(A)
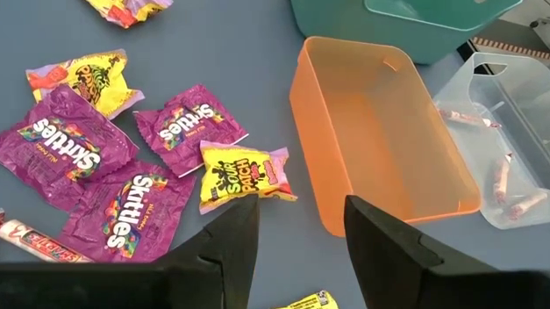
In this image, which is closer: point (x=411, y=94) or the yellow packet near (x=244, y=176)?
yellow packet near (x=244, y=176)
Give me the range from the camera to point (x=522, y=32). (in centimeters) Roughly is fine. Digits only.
284
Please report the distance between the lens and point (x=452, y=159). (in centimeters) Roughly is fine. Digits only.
26
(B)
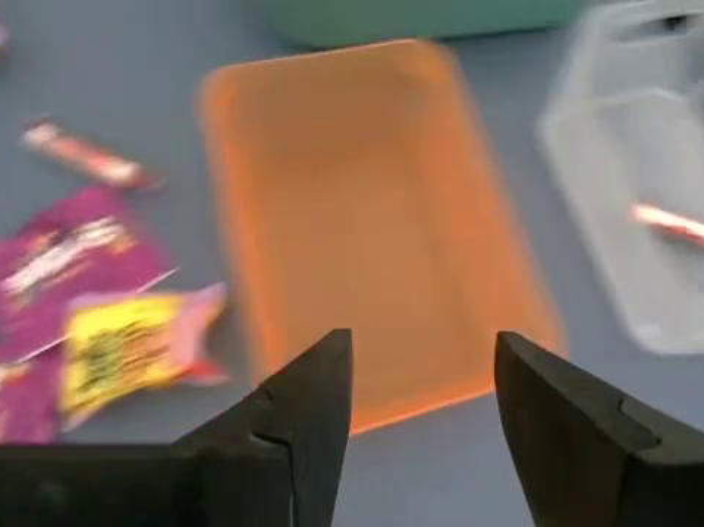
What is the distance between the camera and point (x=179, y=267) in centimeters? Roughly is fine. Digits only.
27
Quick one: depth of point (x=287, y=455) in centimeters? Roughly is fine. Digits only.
6
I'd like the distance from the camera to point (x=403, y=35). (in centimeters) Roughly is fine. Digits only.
31
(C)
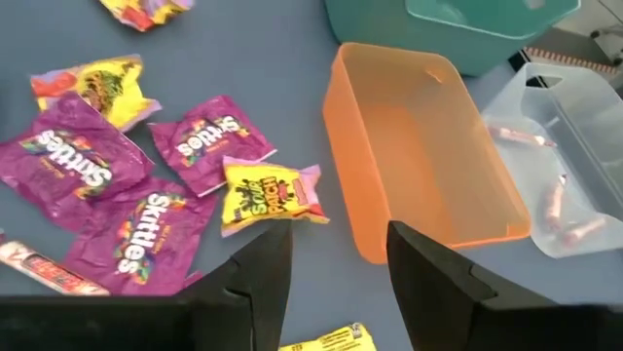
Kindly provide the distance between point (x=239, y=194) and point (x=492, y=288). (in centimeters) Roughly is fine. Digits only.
18
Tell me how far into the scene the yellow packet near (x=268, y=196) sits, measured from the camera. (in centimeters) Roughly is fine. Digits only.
23
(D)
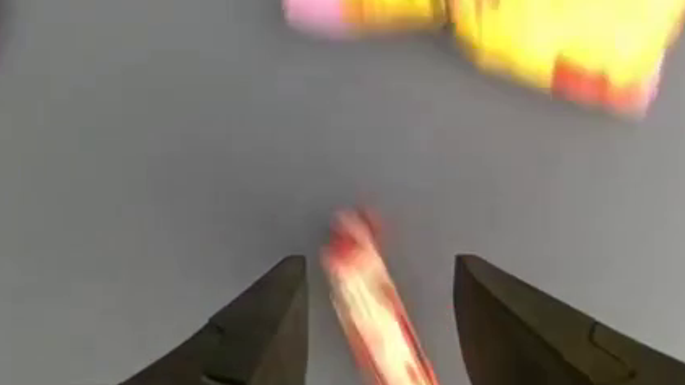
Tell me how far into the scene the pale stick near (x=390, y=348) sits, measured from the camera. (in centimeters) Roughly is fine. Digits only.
12
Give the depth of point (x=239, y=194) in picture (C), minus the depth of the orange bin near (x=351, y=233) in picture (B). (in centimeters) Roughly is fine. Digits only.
-6
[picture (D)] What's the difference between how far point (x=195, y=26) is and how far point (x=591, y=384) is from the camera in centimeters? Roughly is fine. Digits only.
4
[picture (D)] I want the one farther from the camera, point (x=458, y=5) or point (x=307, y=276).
point (x=307, y=276)
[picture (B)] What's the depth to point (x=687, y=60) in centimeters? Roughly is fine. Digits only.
30
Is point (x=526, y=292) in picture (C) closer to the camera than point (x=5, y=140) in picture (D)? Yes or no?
yes
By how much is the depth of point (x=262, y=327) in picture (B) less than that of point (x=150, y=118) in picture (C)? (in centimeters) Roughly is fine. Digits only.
5
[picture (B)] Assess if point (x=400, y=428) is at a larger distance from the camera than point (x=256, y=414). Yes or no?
yes
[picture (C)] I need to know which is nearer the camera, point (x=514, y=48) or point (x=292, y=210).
point (x=292, y=210)
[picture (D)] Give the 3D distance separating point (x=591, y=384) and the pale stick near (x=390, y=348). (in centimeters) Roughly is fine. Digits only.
6
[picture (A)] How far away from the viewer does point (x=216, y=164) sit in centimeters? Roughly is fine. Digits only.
23
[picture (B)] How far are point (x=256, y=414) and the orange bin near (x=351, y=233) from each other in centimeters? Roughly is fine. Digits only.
22
